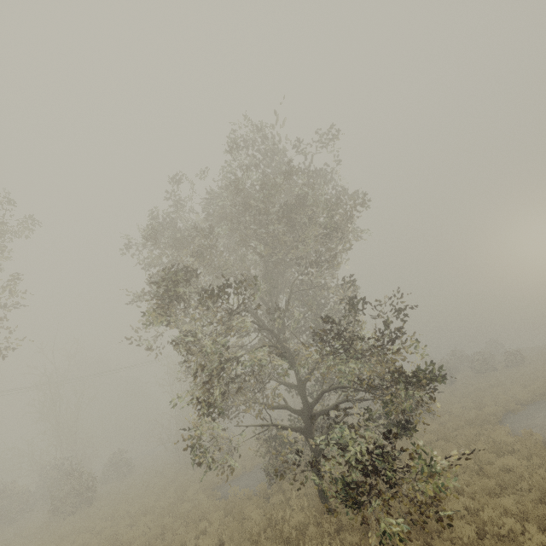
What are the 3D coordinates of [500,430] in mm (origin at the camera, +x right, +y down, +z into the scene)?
(10423, 7216, 12516)

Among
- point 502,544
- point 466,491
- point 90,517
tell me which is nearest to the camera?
point 502,544

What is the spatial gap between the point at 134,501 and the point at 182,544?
1047 cm

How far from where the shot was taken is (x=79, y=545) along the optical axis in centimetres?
1331

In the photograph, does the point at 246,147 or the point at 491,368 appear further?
the point at 491,368

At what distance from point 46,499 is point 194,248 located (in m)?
30.2

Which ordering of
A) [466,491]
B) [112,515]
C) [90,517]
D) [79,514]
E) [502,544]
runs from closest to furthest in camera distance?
[502,544]
[466,491]
[112,515]
[90,517]
[79,514]

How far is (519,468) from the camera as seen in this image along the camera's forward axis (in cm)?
911

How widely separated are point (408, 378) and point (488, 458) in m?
7.03

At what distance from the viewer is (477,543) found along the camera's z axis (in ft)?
22.0

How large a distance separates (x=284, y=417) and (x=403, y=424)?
30520 millimetres

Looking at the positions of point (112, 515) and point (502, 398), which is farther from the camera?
point (502, 398)

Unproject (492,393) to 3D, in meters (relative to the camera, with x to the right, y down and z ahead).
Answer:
(16.17, 8.89, 20.09)

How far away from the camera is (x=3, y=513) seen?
20.8 m

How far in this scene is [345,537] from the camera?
28.2ft

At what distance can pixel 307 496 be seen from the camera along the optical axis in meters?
12.6

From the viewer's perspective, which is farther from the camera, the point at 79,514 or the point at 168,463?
the point at 168,463

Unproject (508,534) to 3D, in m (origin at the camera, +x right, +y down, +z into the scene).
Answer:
(6.12, 6.81, 7.11)

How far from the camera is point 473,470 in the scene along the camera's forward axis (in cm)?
1045

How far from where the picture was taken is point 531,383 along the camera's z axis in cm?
2073

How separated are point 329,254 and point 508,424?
41.5 feet
